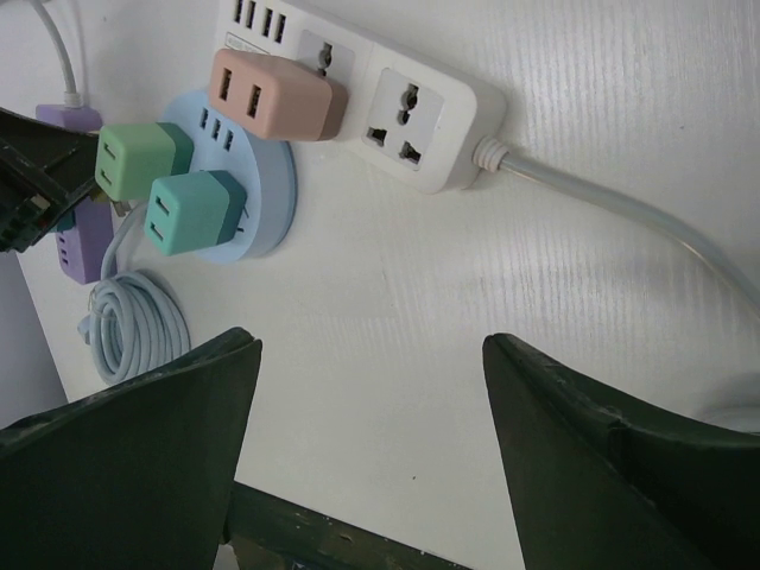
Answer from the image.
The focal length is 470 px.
Of the pink plug seen at (x=274, y=95) and the round hub, which is farther away from the fingertips on the gripper?
the round hub
The teal plug seen at (x=190, y=211) doesn't move. Which direction in the frame, up or down, does the white power strip have to travel to reach it?
down
The teal plug seen at (x=190, y=211) is where the white power strip has to end up. Which way does it move, left or right?
left
In this image, would the pink plug seen at (x=274, y=95) be right or left of the green plug seen at (x=137, y=160)?
right
Would the gripper's fingertips pass the white power strip on a forward move of 20 cm?
yes
